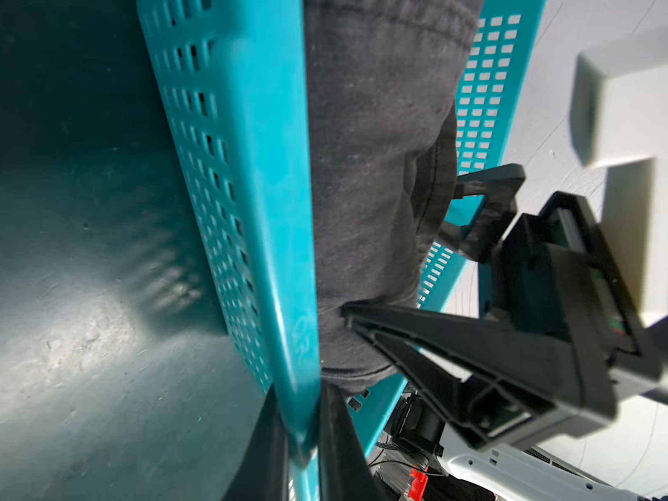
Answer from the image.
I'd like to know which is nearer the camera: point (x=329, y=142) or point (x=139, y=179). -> point (x=329, y=142)
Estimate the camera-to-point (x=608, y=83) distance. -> approximately 89 mm
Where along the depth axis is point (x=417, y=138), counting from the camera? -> approximately 109 mm
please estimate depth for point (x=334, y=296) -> approximately 132 mm
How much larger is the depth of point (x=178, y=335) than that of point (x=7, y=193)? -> approximately 70 mm
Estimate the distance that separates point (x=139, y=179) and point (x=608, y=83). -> approximately 167 mm
